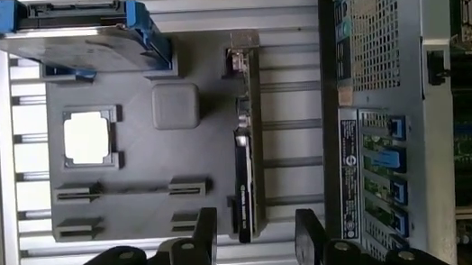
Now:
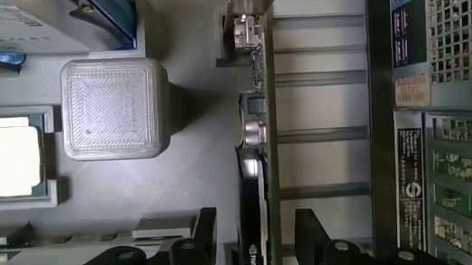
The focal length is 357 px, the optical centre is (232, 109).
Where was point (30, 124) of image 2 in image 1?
[101, 117]
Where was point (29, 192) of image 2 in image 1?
[101, 160]
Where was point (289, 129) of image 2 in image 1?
[271, 120]
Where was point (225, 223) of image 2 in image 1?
[226, 181]
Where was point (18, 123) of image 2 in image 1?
[94, 116]
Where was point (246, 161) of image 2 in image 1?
[239, 137]
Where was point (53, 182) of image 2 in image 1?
[116, 154]
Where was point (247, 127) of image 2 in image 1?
[239, 117]
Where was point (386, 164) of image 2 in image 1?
[333, 143]
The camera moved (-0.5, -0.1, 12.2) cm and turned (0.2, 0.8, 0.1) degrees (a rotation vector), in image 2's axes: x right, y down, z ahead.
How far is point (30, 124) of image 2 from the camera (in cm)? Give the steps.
Same point in image 1: (101, 117)
Lens distortion: small
Corrected for the turn = (101, 117) rotated by (-0.2, -0.8, -0.1) degrees = (95, 119)
Shift in x = 95 - 30 = 65 px
Pixels from centre = 95 - 232 = -137 px
Depth = (focal length * move right - pixels from centre * move ahead) / shift = (357 * (-0.5) - (-137) * 12.2) / 65 = (-178.5 - (-1671.4)) / 65 = 1492.9 / 65 = 23.0 cm
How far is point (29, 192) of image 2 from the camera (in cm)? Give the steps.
Same point in image 1: (101, 160)
Lens distortion: small
Corrected for the turn = (101, 160) rotated by (-0.2, -0.8, -0.1) degrees = (95, 162)
Shift in x = 95 - 29 = 66 px
Pixels from centre = 95 - 232 = -137 px
Depth = (focal length * move right - pixels from centre * move ahead) / shift = (357 * (-0.5) - (-137) * 12.2) / 66 = (-178.5 - (-1671.4)) / 66 = 1492.9 / 66 = 22.6 cm
